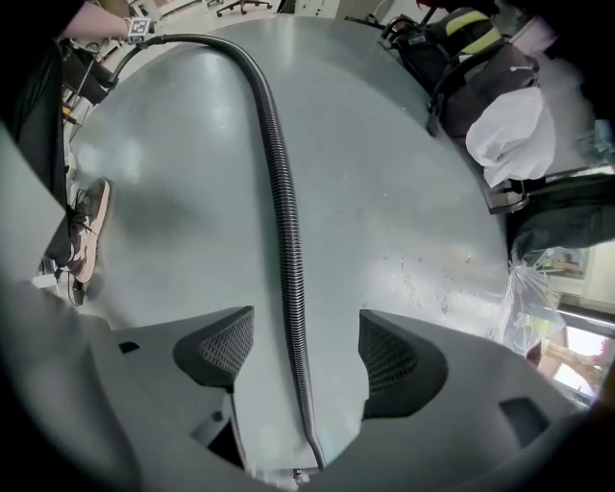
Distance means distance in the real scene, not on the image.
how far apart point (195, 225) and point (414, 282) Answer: 48.4 cm.
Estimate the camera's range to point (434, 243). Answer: 29.5 cm.
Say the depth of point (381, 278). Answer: 27.5 cm.
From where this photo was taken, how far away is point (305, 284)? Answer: 25.6 cm.
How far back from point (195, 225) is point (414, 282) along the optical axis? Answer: 5.5 cm.
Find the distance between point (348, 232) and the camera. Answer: 26.5 cm.
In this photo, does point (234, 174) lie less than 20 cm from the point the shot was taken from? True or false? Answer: False.
